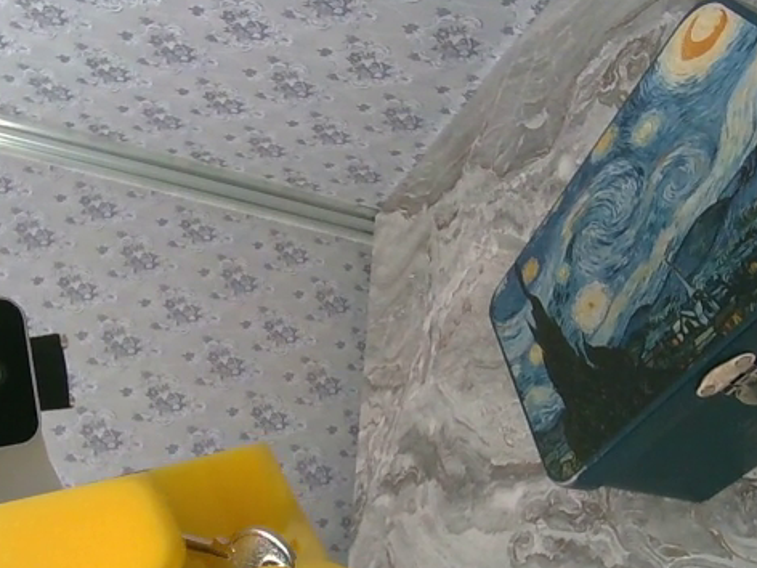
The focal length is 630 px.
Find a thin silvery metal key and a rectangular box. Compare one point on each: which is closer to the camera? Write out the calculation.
Thin silvery metal key: pixel (250, 546), depth ≈ 11.3 cm
Rectangular box: pixel (621, 294), depth ≈ 25.8 cm
Depths: 11.3 < 25.8
Answer: thin silvery metal key
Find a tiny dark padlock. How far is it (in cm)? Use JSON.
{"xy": [746, 374], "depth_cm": 21.6}
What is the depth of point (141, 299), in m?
0.785
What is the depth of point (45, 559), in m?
0.090
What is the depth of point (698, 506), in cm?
28.8
